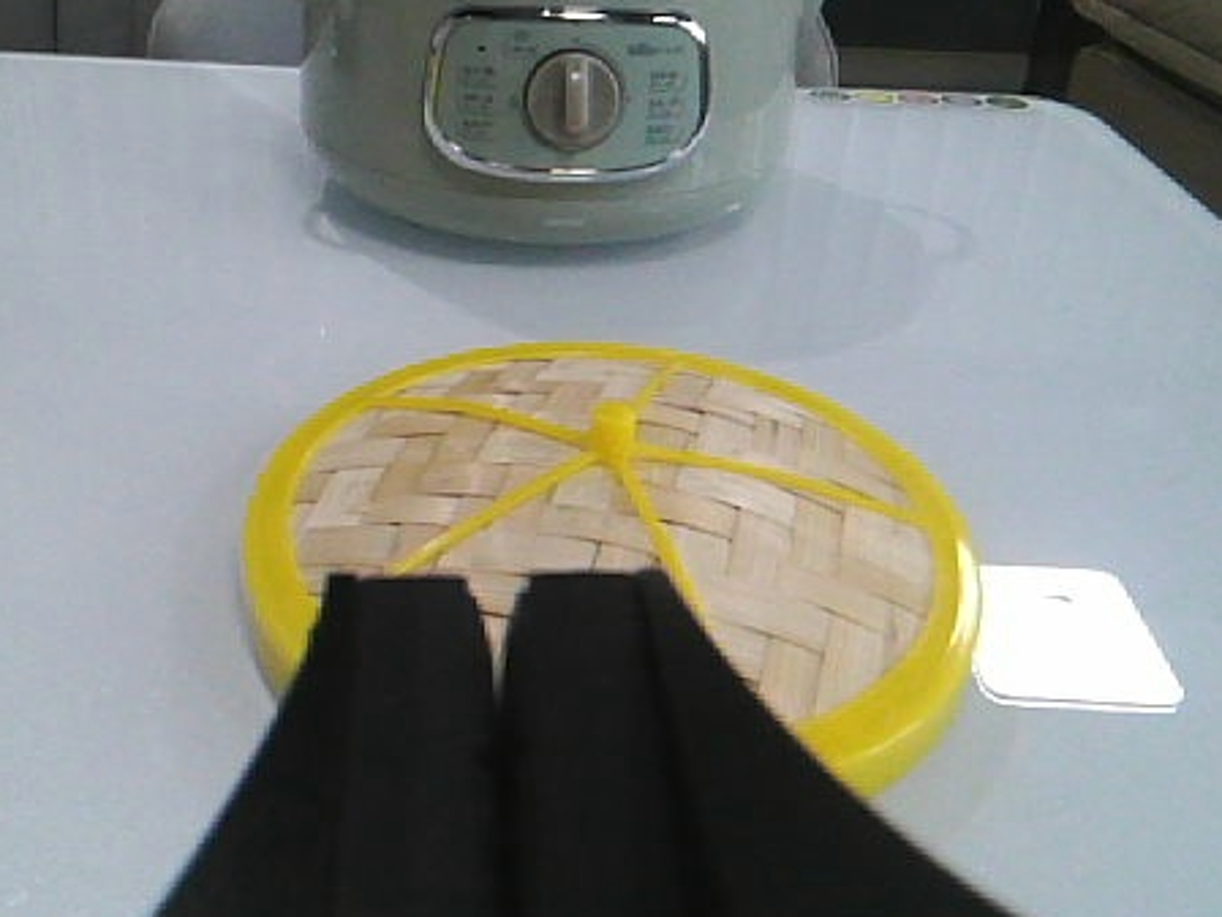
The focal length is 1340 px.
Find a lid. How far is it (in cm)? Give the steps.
Pixel: (496, 466)
Opposite edges: (261, 476), (976, 609)
Apparent size = √((976 - 261)² + (609 - 476)²) = 727 px
True size ≈ 21.3 cm
Distance = focal length · true size / apparent size = 1340 · 21.3 / 727 = 39.3 cm
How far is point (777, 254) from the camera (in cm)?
64.4
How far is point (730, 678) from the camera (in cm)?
9.5
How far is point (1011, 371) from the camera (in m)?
0.547
